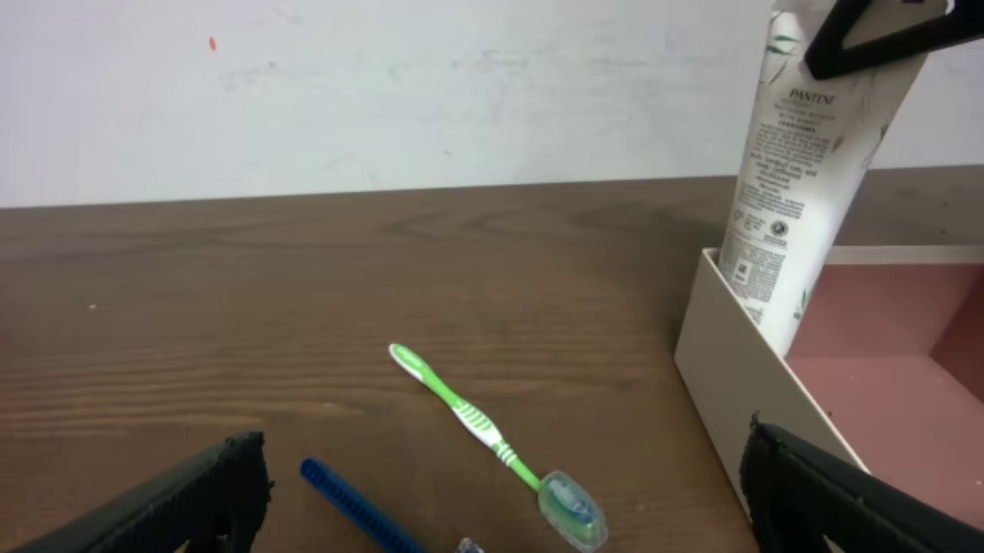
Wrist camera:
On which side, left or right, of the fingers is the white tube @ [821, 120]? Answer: right
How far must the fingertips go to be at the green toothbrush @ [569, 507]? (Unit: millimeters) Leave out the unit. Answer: 164
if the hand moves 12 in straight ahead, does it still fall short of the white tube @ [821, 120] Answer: No
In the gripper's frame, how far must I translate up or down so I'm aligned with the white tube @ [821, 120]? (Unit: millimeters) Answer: up 37
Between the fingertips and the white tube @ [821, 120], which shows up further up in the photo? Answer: The white tube @ [821, 120]
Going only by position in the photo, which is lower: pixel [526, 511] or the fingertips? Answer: Pixel [526, 511]
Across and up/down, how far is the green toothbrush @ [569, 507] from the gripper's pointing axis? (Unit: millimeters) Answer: right 36, down 130
